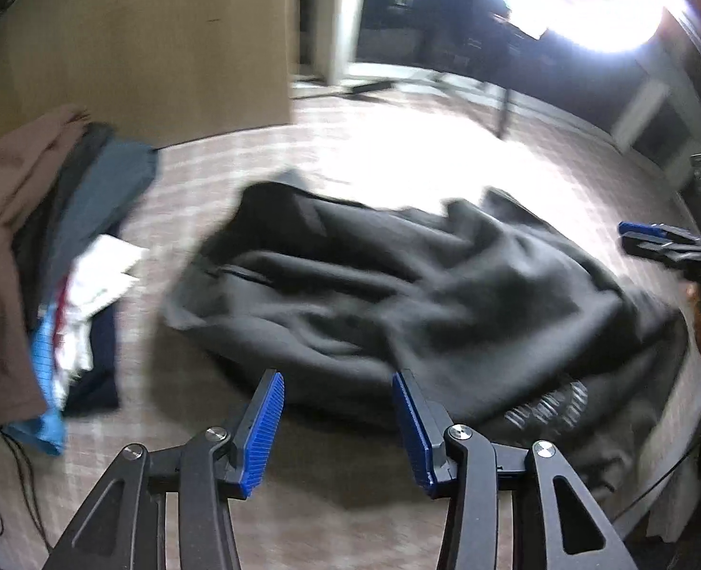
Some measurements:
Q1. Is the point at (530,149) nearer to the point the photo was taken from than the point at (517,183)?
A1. Nope

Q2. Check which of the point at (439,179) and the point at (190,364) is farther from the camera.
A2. The point at (439,179)

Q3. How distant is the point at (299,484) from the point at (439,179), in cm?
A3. ~32.2 cm

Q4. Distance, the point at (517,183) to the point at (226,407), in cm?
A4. ~41.3 cm

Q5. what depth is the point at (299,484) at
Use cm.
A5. ~16.4 cm

